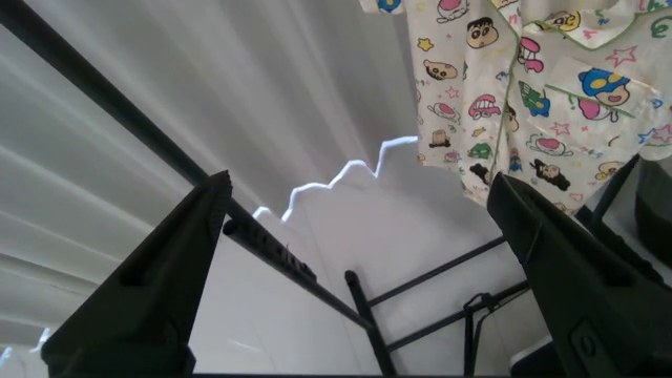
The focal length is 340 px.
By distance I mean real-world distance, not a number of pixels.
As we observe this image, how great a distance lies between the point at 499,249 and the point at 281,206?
81.6 cm

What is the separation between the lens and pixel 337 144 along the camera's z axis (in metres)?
1.293

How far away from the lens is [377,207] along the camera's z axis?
1281 mm

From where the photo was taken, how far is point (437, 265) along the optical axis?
1.088 m

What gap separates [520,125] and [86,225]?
1250 millimetres

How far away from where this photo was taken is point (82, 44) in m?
0.756

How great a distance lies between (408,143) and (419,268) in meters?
0.523

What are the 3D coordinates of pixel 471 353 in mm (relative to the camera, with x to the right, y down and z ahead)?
(375, 442, 921)

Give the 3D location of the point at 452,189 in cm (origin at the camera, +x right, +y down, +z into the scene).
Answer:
(42.0, -0.5, 121.4)

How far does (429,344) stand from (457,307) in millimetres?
136

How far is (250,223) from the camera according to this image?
49.7 cm

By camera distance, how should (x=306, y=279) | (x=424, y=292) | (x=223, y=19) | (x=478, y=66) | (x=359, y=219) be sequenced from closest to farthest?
(x=478, y=66), (x=306, y=279), (x=223, y=19), (x=424, y=292), (x=359, y=219)

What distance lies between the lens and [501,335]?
36.43 inches

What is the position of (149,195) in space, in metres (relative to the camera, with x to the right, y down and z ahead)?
(-0.628, 0.016, 1.153)

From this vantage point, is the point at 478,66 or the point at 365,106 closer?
the point at 478,66

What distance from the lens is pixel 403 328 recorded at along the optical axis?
102.2 cm

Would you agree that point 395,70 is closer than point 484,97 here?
No

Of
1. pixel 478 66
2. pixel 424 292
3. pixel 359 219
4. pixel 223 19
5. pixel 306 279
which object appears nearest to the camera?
pixel 478 66

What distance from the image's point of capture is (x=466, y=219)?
3.738 ft

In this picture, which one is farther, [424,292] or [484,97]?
[424,292]

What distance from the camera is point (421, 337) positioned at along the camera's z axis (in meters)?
0.989

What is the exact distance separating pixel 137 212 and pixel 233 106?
506 mm

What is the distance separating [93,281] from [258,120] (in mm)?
914
